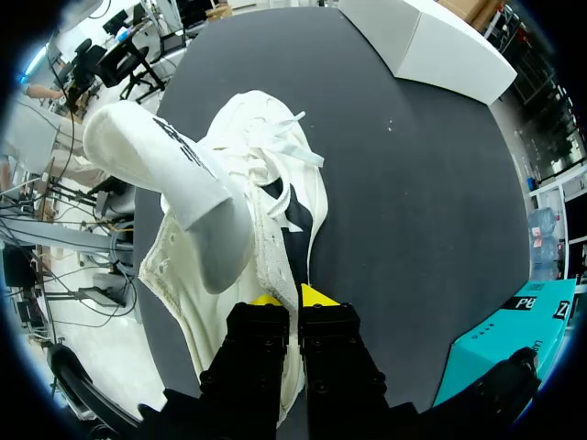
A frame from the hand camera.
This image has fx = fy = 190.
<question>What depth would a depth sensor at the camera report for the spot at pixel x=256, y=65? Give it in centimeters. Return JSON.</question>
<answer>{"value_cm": 24.1}</answer>
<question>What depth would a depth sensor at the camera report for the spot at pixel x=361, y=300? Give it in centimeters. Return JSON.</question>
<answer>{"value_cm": 17.3}</answer>
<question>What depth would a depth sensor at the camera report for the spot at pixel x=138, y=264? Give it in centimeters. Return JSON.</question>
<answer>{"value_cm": 18.9}</answer>
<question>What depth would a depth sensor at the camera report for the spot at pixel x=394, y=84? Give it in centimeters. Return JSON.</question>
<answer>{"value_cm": 22.5}</answer>
